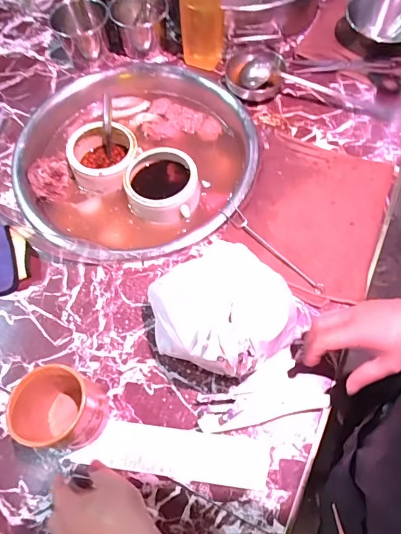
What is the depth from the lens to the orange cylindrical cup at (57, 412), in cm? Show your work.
Edges: (7, 406), (109, 406)
Physical span parallel to the image plane ~ 12.6 cm
Span in the image = 109 - 7 = 102 px
Focal length ~ 400 px
Distance = focal length * physical span / span in the image = 400 * 12.6 / 102 = 49.4 cm
